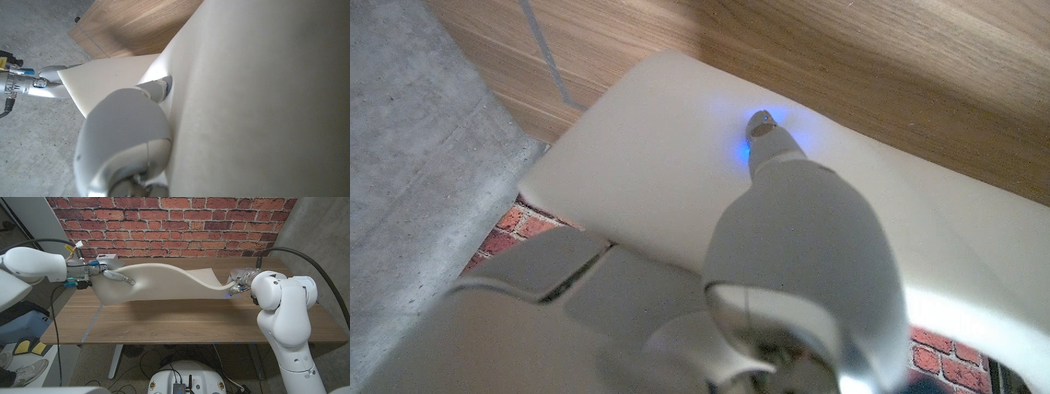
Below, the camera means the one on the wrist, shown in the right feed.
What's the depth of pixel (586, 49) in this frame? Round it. About 16 in from the camera.
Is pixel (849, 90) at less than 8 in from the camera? No.
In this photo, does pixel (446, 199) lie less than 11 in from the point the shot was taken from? No.
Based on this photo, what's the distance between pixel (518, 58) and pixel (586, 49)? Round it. Roughly 7 in.
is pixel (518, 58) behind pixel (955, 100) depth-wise Yes.
